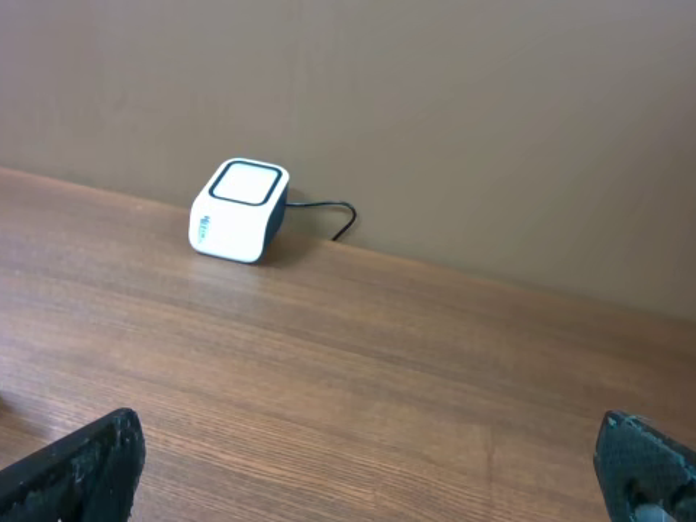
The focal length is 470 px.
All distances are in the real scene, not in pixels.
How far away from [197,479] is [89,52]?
590 mm

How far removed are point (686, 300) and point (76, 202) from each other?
82.5 centimetres

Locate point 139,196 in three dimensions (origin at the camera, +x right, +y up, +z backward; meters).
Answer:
(-0.307, 0.096, -0.709)

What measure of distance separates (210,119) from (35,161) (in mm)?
298

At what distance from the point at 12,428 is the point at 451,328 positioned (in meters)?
0.38

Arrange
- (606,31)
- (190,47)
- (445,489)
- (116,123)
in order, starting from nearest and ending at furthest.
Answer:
(445,489)
(606,31)
(190,47)
(116,123)

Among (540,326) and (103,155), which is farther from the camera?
(103,155)

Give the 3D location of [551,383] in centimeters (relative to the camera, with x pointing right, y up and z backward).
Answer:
(19.3, -11.6, -43.5)

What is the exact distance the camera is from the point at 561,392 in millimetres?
424

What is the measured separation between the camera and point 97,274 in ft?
1.59

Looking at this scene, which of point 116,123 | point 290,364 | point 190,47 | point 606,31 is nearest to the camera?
point 290,364

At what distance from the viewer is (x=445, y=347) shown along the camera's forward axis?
46.2 centimetres

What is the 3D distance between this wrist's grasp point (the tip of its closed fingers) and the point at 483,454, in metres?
0.29

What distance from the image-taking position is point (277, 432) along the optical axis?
33.5 centimetres

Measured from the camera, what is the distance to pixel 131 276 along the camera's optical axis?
49.4 centimetres

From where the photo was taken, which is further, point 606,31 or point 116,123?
point 116,123

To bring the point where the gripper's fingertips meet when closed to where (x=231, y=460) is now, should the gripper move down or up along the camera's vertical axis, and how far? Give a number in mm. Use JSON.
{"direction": "down", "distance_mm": 95}

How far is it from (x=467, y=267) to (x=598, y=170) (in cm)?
20.5

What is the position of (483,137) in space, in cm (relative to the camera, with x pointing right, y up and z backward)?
(16.9, 15.4, -57.5)

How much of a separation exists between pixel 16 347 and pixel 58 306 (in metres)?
0.06

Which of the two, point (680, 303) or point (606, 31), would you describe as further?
point (680, 303)

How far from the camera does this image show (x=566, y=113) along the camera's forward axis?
21.41 inches

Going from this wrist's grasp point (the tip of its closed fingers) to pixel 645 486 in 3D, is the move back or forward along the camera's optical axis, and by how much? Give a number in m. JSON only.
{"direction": "back", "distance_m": 0.018}

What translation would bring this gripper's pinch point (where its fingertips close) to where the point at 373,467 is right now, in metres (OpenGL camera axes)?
(0.013, -0.106, -0.225)

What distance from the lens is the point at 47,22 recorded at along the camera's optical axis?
628 mm

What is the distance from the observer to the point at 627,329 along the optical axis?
551mm

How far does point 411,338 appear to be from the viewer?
468mm
